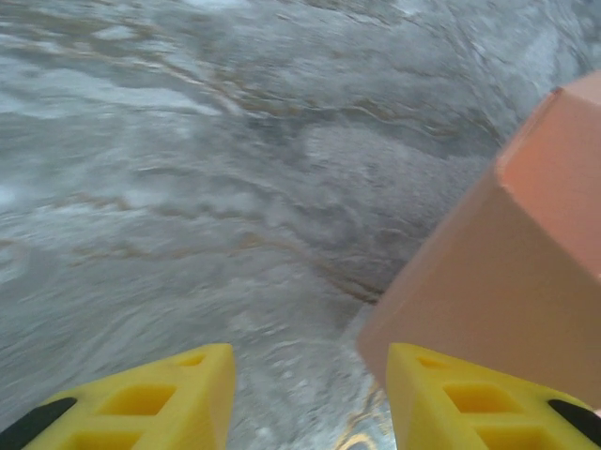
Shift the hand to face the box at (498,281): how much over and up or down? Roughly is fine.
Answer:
4 cm to the right; 2 cm up
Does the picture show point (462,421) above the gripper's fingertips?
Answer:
no
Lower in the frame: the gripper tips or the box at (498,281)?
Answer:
the gripper tips
